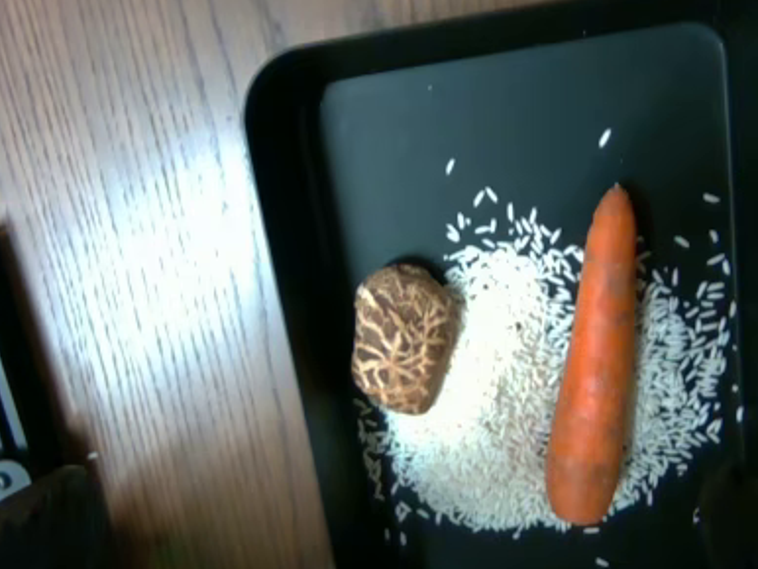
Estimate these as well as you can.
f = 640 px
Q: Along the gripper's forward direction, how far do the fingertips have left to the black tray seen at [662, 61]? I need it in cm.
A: ~17.7 centimeters.
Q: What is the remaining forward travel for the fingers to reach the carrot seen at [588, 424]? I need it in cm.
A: ~12.7 centimeters.
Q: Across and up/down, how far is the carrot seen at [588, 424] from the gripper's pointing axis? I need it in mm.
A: Right: 73 millimeters and down: 91 millimeters.
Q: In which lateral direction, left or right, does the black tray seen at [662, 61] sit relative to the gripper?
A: Right.
